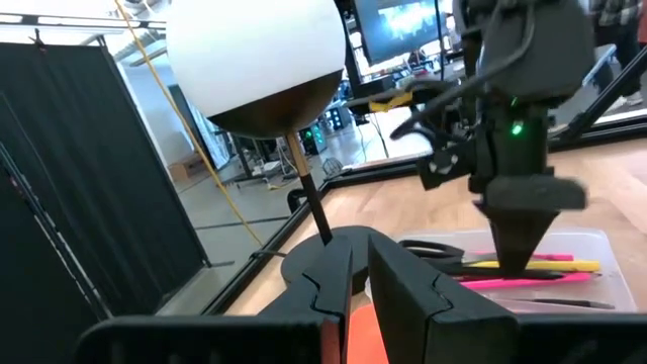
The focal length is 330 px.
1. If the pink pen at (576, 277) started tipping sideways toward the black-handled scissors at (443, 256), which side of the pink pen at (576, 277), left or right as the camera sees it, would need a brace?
Left
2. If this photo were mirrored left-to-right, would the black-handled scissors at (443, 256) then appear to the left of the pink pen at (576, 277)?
No
